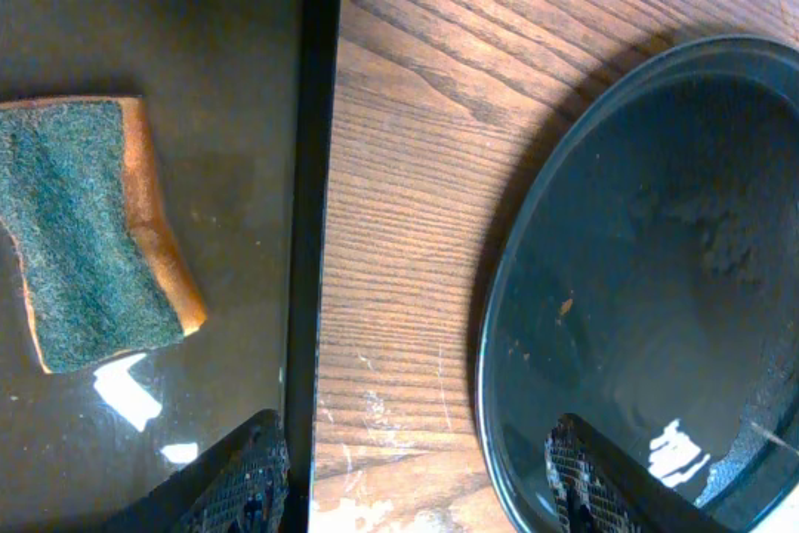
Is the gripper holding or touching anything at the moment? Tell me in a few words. Nothing, it looks empty
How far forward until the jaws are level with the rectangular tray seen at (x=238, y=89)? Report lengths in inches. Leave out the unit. 5.4
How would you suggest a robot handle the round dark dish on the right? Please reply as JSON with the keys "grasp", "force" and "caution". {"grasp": "pinch the rim with one finger inside and one outside", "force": "gentle but firm", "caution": "keep it level, as its surface looks wet and may be slippery"}
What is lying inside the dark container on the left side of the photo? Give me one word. Sponge
